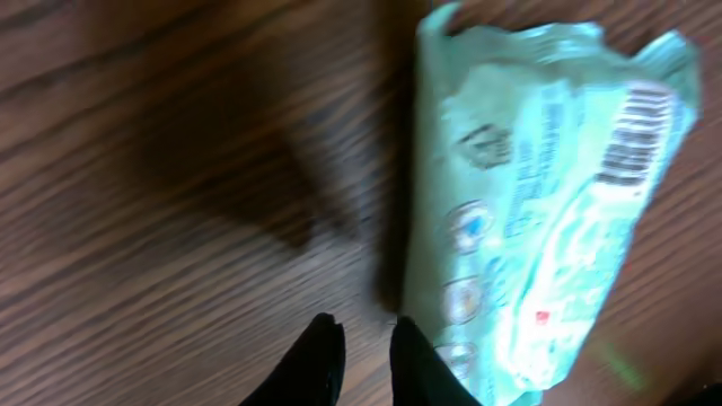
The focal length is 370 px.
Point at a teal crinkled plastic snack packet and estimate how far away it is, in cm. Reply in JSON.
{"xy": [555, 122], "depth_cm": 7.9}
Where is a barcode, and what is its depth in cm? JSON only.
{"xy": [635, 147], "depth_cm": 8.7}
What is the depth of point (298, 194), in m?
0.098
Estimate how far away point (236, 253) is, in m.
0.102
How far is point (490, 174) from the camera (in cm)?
8.0
